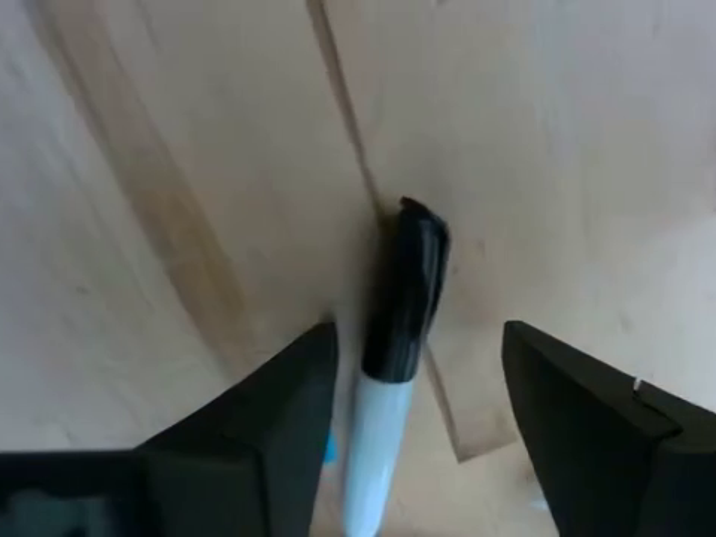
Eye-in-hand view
closer to camera (the surface at <586, 345> vs the surface at <400, 39>): The surface at <400, 39>
nearer the camera, the surface at <434, 166> or the surface at <242, 409>: The surface at <242, 409>
the black cap located at <397, 322> depth value: 9.8 centimeters
Euclidean the black cap located at <397, 322>–the surface at <515, 284>: 2.9 centimeters
Euclidean distance the surface at <242, 409> to the surface at <134, 494>: 3.1 centimeters
the surface at <586, 345> ↔ the surface at <507, 200> distance: 4.4 centimeters
the surface at <507, 200> camera depth: 9.8 centimeters
